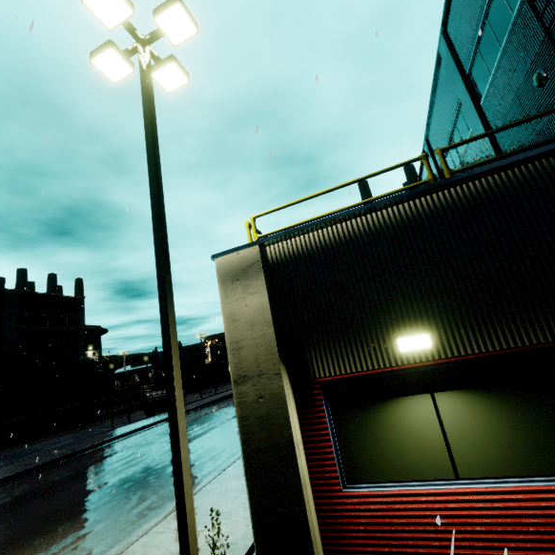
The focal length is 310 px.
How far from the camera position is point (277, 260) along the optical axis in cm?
550

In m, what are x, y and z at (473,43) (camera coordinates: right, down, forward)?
(7.22, -8.66, 11.29)

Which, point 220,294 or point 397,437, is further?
point 220,294

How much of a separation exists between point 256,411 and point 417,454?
238 centimetres

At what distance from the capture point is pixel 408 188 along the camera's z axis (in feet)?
18.2

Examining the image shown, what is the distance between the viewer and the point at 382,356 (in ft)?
15.2

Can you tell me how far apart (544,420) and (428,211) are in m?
3.10

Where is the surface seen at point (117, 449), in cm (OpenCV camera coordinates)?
(-851, 914, 1618)

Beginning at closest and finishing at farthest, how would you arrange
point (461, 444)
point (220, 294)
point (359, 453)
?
1. point (461, 444)
2. point (359, 453)
3. point (220, 294)

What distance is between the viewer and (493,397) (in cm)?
420

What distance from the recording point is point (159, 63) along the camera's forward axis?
692 cm

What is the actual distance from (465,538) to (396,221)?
4286 millimetres

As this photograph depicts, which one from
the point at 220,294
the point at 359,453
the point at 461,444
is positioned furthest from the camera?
the point at 220,294

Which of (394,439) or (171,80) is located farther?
(171,80)

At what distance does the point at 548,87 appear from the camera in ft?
27.0

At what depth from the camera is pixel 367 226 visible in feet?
16.5

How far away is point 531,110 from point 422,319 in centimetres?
910

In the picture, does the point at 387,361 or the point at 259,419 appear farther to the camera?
the point at 259,419

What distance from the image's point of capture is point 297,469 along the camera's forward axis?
4.59 metres

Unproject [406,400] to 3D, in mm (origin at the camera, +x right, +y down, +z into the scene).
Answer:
(1875, 1801, 4546)

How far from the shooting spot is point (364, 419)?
15.4ft

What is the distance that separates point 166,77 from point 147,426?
70.7 feet

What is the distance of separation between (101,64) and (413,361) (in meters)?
8.70
